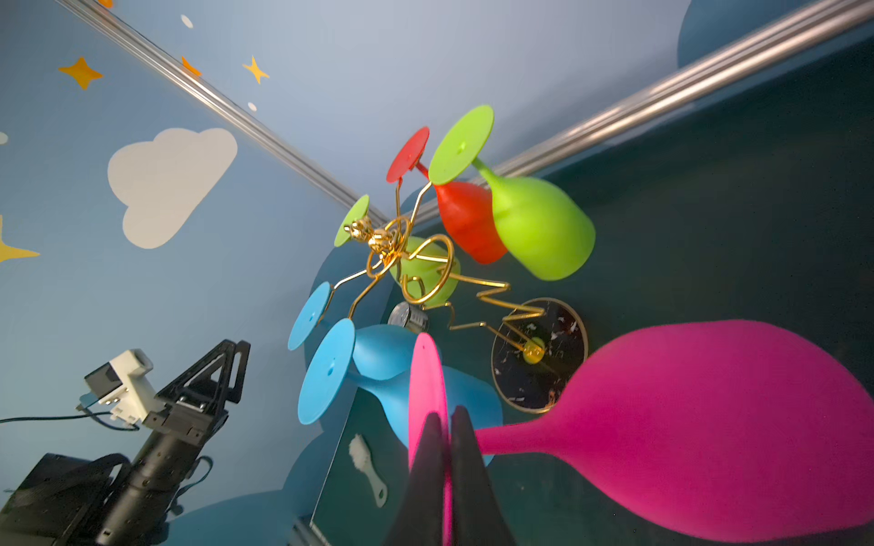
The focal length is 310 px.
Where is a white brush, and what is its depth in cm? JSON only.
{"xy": [359, 452], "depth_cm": 64.2}
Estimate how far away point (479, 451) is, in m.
0.075
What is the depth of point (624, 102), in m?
0.470
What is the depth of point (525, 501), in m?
0.377
